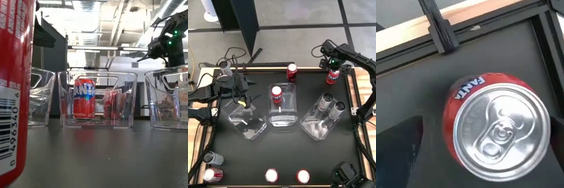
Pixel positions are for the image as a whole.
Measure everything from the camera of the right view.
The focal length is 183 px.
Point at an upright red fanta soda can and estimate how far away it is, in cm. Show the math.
Pixel: (496, 126)
Edge pixels: (443, 127), (549, 127)
Span in the image = 549 − 443 = 106 px
Physical span ≈ 5.9 cm
Depth = focal length × physical span / span in the image = 183 × 5.9 / 106 = 10.2 cm
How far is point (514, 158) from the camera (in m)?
0.099
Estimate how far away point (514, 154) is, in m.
0.098
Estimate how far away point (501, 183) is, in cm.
23.3
